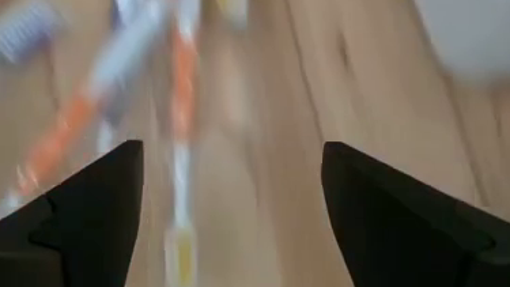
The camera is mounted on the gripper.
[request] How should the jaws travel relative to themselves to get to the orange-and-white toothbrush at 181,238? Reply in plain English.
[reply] 15 millimeters to the left, 78 millimeters down and 65 millimeters forward in the hand's frame.
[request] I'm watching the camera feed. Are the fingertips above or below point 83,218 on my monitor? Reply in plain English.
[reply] In the shot, the fingertips are above point 83,218.
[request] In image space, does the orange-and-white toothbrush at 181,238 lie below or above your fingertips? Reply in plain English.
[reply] In the image, the orange-and-white toothbrush at 181,238 is below the fingertips.
